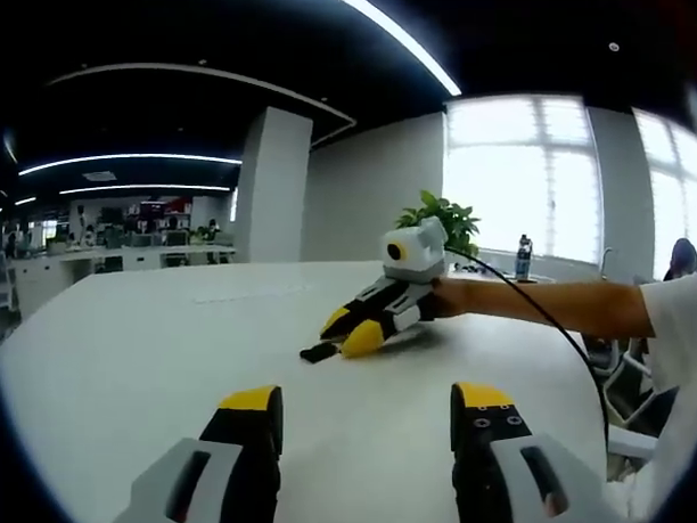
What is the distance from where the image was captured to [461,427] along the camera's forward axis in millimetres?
68

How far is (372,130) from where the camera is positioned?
10.343 ft

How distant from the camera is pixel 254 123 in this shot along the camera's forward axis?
2904 mm

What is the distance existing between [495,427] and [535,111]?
2876 mm

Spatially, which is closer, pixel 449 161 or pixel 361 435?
pixel 361 435

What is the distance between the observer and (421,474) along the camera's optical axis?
90 millimetres

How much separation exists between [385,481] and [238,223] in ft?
10.94

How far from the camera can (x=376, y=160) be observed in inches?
121.84

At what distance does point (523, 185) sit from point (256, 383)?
101.15 inches

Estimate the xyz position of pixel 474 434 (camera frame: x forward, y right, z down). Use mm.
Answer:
(58, 43, 59)

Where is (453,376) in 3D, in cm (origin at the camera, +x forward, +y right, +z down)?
(20.0, 10.2, 11.1)

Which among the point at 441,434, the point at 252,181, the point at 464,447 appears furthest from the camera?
the point at 252,181

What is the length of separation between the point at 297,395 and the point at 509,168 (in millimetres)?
2615

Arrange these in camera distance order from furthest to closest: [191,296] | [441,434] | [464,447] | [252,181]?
[252,181]
[191,296]
[441,434]
[464,447]

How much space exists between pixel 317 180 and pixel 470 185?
267.2 centimetres

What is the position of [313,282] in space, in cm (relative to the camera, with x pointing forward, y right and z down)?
(64.9, -9.4, 5.5)

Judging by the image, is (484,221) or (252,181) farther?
(252,181)

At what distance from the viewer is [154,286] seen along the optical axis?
18.01 inches

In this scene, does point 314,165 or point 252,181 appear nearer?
point 252,181

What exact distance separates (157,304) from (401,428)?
441 millimetres

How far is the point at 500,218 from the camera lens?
2.02m

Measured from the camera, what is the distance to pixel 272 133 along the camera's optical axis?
2.78 metres

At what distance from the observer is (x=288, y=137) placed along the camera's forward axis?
294.5cm
